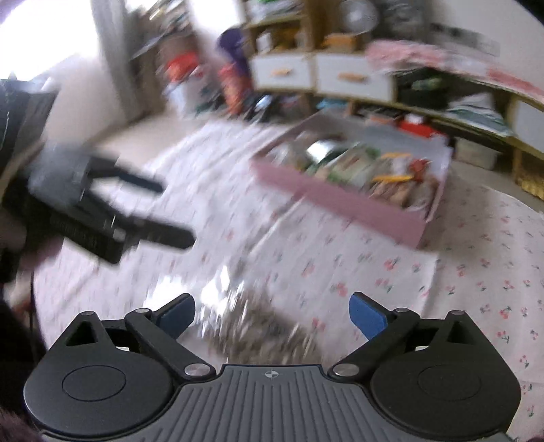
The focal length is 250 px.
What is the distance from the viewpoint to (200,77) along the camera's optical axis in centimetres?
153.1

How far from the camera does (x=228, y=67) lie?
1.324 metres

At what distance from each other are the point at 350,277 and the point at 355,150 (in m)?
0.168

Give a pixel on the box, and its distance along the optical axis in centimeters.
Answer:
(326, 194), 29.3 centimeters

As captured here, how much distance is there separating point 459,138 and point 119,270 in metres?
1.194

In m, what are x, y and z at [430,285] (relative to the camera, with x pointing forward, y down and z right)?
(0.222, 0.053, 0.163)

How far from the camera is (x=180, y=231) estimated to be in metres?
0.172

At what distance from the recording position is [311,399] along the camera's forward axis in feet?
0.152

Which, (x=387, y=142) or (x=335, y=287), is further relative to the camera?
(x=387, y=142)

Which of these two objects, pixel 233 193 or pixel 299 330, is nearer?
pixel 299 330

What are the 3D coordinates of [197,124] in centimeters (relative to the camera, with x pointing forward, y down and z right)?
(159.8, -76.5, -52.4)

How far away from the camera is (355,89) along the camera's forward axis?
950 mm

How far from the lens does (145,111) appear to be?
2130mm

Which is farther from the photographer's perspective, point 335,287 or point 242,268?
point 242,268

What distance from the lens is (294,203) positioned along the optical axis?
335 millimetres

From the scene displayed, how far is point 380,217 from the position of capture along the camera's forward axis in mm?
259

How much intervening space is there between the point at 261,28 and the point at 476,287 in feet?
4.745

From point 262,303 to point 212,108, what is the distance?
175.0cm
